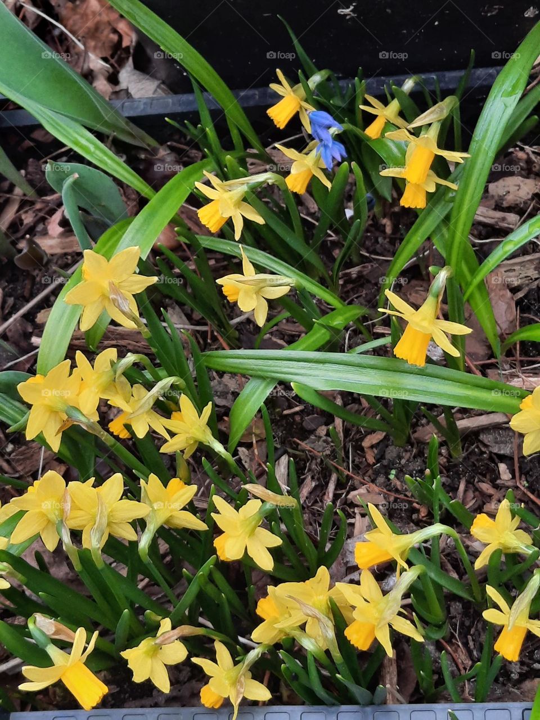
(1) what length is the blue flower @ (x=326, y=136)
Solution: Around 3.5 centimetres.
(2) Tell me the width of the green leaf @ (x=369, y=378) in the real world.
Solution: Around 2.0 centimetres.
(3) Measure how far the green leaf @ (x=369, y=378) and the blue flower @ (x=326, y=136) are from each other.
Solution: Around 14.8 centimetres.
